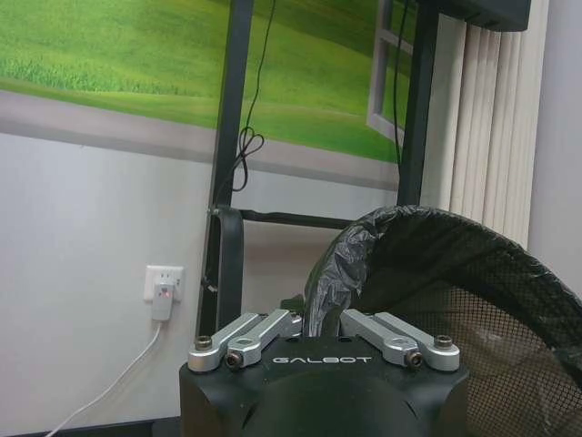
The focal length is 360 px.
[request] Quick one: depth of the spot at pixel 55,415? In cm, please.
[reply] Approximately 78.2 centimeters.
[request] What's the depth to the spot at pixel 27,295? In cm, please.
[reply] Approximately 75.1 centimeters.
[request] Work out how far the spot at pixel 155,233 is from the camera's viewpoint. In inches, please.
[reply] Approximately 33.1 inches.
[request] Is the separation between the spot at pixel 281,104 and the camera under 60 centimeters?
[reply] No.
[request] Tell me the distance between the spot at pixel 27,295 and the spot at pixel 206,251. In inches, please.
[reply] Approximately 15.4 inches.
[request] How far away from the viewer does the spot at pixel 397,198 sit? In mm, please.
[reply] Approximately 1007 millimeters.
